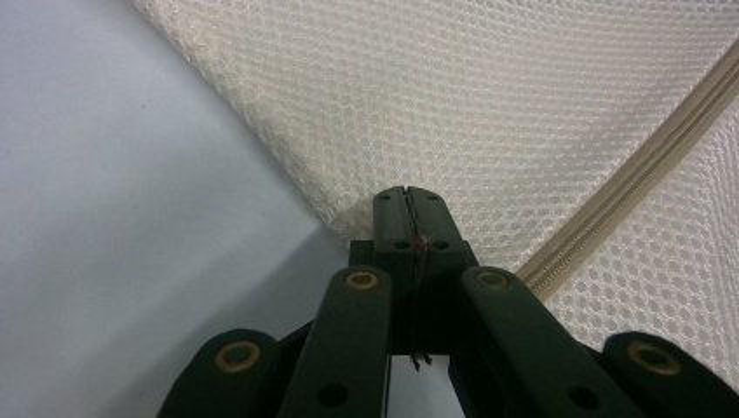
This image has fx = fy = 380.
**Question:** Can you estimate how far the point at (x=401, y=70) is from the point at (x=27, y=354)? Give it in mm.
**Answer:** 128

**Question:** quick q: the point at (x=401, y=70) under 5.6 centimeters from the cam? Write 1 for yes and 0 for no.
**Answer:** 0

